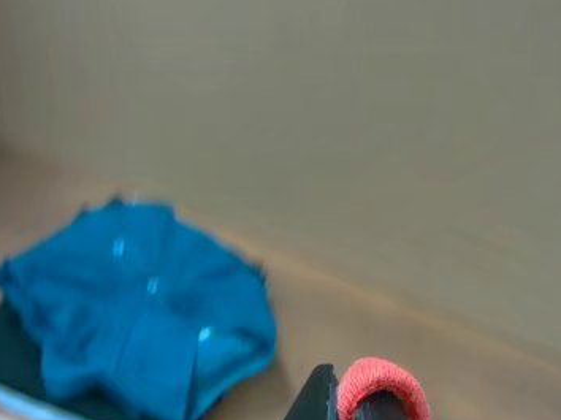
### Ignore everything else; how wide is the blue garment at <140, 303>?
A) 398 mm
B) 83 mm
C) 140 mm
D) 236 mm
D

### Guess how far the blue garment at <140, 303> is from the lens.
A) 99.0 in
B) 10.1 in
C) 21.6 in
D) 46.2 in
C

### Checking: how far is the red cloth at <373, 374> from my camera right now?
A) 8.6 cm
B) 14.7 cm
A

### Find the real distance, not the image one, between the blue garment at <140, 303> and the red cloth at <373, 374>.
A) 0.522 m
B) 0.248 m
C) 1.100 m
A

